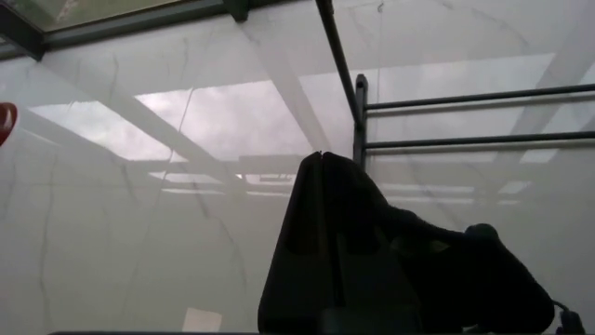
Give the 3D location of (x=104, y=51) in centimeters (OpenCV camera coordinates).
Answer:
(-106.8, -68.1, 171.0)

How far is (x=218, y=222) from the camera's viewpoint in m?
1.03

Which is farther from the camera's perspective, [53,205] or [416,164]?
[53,205]

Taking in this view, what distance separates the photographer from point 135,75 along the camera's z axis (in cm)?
151.5

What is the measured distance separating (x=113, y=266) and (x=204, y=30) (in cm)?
113.6

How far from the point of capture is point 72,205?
127.7cm

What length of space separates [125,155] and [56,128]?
572 mm

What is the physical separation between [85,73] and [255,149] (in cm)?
125.3

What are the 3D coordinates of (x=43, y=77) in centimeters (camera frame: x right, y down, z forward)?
(-150.1, -56.5, 181.5)

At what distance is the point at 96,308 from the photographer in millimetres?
1031

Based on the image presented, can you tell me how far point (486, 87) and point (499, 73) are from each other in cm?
6.6

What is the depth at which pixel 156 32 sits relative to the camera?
1619mm

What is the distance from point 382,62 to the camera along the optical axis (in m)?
1.08

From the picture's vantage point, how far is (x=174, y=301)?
0.96 metres

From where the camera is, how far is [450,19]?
106.1 cm

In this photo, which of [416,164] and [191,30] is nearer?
[416,164]

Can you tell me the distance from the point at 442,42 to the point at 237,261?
1.01m

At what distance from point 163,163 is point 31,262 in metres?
0.66

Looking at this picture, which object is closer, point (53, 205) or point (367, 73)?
point (367, 73)

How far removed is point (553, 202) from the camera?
0.75m

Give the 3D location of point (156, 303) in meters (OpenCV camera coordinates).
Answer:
(-0.435, 0.425, 0.970)

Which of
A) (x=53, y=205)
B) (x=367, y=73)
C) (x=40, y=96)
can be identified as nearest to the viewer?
(x=367, y=73)

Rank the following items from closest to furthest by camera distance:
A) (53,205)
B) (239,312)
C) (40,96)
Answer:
(239,312) < (53,205) < (40,96)
